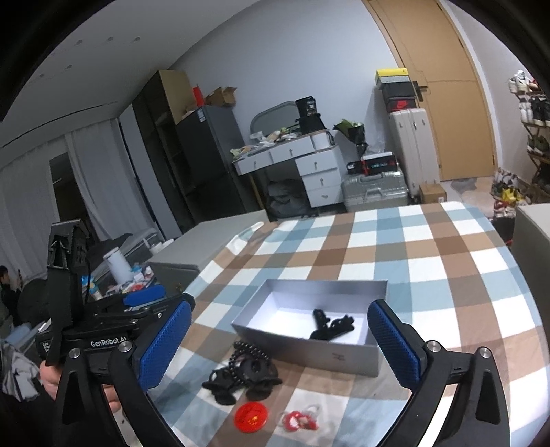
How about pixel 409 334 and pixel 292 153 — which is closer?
pixel 409 334

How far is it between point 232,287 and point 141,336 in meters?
0.40

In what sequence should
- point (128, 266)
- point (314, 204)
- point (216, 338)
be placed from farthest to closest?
point (314, 204), point (128, 266), point (216, 338)

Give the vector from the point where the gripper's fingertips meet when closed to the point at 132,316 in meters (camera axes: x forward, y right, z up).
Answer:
(0.003, -0.121, -0.026)

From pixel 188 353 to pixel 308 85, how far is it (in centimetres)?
225.2

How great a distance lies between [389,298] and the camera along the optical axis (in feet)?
0.90

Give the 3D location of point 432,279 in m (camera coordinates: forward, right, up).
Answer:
(0.263, 0.235, -0.063)

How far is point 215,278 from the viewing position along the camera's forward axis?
524mm

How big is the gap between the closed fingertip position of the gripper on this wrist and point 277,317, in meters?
0.21

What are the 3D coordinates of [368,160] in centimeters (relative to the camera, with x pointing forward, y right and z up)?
(127.8, 59.5, 53.4)

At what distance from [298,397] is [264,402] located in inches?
1.64

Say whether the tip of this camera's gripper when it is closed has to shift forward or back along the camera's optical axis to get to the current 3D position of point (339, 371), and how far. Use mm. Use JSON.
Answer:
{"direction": "forward", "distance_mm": 71}

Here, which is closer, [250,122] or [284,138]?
[284,138]

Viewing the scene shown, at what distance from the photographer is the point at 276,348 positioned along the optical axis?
9.05 inches

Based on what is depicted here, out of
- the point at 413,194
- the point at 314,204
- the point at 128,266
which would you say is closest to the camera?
the point at 128,266

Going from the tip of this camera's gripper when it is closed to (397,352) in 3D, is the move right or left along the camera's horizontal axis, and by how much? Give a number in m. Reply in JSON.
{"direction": "right", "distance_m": 0.048}

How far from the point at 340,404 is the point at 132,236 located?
7.572 feet

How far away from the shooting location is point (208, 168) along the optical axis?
205.6cm

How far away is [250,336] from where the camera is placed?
0.796ft

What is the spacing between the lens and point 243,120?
213.7 centimetres

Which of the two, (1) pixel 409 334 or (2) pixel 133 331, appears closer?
(1) pixel 409 334

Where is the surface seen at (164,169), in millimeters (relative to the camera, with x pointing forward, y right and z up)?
(2422, -1559, 927)

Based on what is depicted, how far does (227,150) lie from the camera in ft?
6.56

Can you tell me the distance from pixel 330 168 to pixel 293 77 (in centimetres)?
109.5

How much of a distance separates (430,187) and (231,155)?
6.047ft

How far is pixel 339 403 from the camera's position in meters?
0.17

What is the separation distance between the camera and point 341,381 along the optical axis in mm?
191
